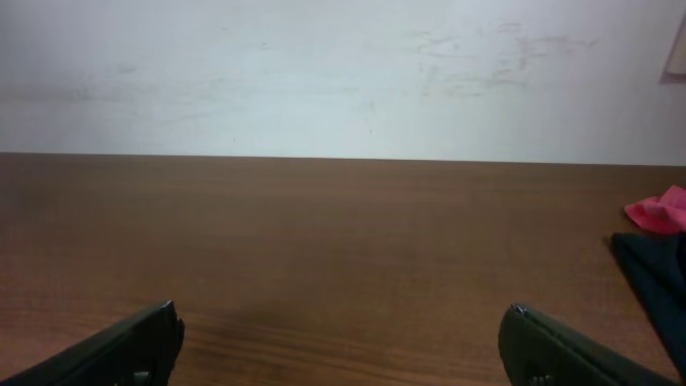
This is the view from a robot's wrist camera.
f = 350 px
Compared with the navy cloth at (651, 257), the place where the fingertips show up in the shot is lower.
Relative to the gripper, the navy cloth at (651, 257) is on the right.
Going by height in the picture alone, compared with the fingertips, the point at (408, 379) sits lower.
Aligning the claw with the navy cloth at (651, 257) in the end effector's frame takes 0.304 meters right and 0.128 meters down.
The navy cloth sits 0.338 meters from the camera.
